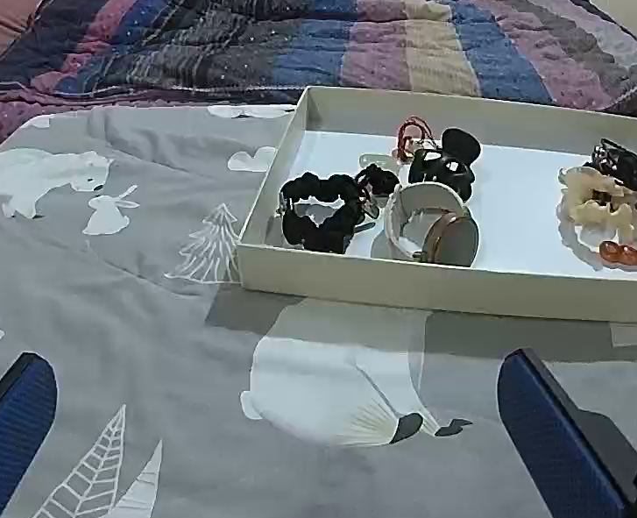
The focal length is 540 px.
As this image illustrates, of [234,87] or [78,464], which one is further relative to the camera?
[234,87]

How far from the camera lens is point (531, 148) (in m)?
0.462

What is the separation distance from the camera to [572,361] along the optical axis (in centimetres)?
27.6

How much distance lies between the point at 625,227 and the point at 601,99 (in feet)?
3.098

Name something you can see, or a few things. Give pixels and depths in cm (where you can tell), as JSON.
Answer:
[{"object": "red knot", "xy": [633, 258], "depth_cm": 33.2}, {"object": "cream bead string", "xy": [603, 205]}, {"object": "white bangle", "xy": [428, 223]}, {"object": "shallow white tray", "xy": [484, 299], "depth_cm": 29.6}, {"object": "striped purple-blue blanket", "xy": [318, 34], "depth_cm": 148.5}, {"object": "black bead bracelet", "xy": [318, 209]}]

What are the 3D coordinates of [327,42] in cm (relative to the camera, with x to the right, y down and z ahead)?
(3.1, -59.3, 140.9)

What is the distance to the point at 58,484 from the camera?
21.5cm

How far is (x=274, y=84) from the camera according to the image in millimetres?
1187

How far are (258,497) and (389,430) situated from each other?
0.226 feet

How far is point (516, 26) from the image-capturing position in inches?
60.89

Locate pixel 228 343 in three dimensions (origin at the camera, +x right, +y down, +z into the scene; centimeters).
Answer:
(-4.8, 4.6, 29.0)

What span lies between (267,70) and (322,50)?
0.655ft

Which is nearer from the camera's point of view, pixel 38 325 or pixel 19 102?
pixel 38 325

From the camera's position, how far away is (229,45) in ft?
4.687

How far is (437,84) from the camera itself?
3.791 ft

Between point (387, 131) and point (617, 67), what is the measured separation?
3.684 ft

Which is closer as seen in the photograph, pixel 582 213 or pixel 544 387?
pixel 544 387

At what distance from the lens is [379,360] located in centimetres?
28.2
